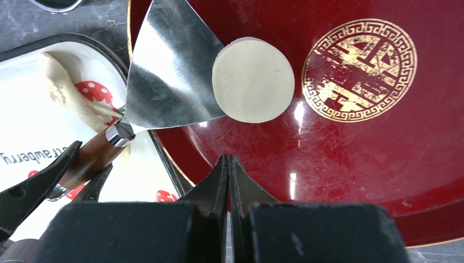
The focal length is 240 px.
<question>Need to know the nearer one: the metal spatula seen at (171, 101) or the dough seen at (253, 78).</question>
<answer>The dough.</answer>
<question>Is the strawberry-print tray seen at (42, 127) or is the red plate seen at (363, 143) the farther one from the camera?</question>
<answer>The strawberry-print tray.</answer>
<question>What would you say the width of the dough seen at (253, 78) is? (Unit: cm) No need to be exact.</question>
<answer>5 cm.</answer>
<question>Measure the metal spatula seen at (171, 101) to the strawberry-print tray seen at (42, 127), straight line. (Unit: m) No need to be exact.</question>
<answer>0.17 m.</answer>
